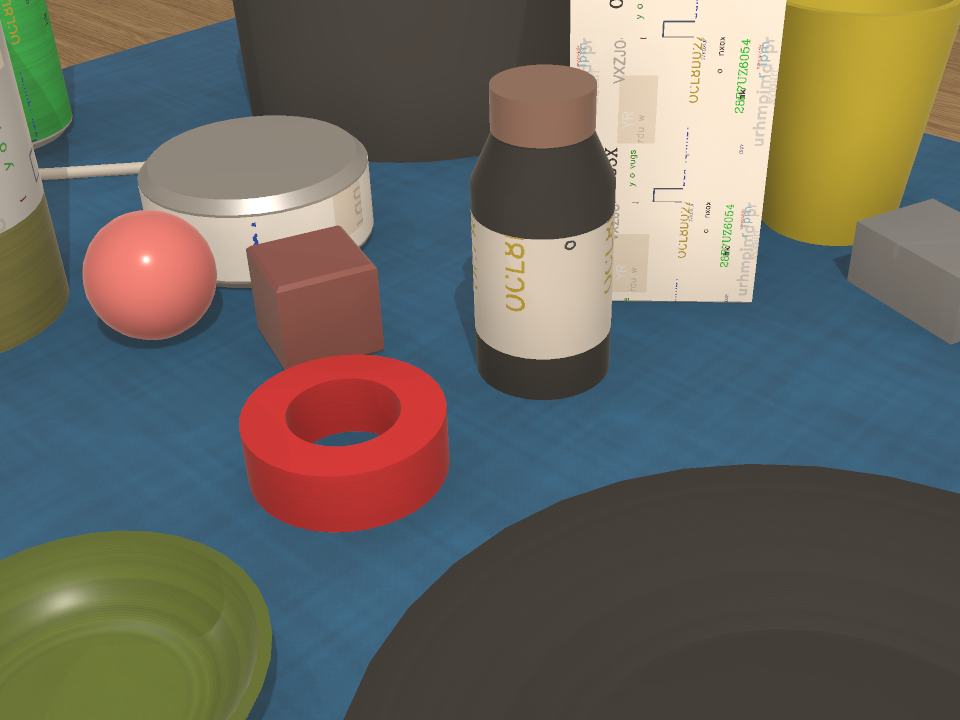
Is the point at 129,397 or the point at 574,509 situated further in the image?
the point at 129,397

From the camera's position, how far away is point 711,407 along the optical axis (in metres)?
0.351

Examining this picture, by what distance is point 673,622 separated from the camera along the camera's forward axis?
0.886 feet

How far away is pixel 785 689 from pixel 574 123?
0.508 ft

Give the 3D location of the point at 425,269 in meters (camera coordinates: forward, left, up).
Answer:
(0.427, 0.020, 0.033)

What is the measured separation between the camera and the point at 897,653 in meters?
0.263

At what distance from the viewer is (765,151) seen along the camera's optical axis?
14.54 inches

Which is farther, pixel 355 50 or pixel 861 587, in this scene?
pixel 355 50

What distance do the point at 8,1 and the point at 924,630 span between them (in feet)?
1.431

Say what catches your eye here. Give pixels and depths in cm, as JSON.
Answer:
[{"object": "ball", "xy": [149, 275], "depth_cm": 36.5}, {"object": "cube", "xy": [316, 296], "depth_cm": 35.9}]

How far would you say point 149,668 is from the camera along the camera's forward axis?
26.6 cm

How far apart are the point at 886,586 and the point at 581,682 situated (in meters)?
0.077

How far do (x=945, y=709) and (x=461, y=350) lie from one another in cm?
18.6

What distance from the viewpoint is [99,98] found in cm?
58.5

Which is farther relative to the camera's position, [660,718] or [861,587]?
[861,587]

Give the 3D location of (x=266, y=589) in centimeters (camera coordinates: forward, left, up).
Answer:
(29.2, 5.4, -5.8)

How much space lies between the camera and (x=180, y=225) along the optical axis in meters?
0.377

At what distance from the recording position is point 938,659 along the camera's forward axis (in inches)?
10.27
